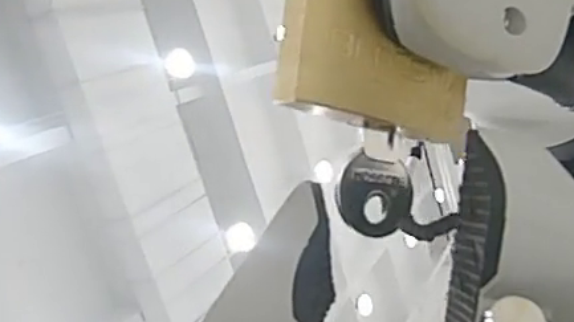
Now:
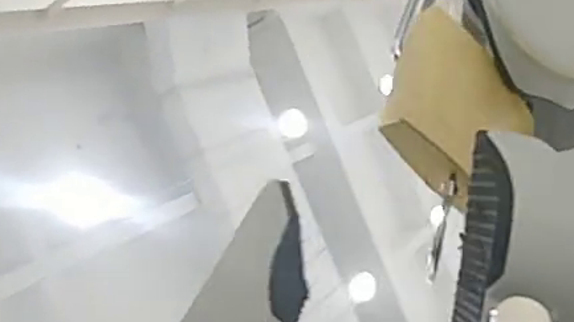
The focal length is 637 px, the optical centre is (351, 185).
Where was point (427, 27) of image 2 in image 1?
moved
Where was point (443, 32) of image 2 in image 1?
moved
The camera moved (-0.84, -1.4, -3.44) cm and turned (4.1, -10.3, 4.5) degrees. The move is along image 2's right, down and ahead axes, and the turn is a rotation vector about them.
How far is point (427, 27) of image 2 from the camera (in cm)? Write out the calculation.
Match in image 1: it moved, so can't triangulate
Estimated depth ≈ 19.0 cm
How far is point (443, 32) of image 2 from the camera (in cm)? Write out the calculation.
Match in image 1: it moved, so can't triangulate
Estimated depth ≈ 18.7 cm
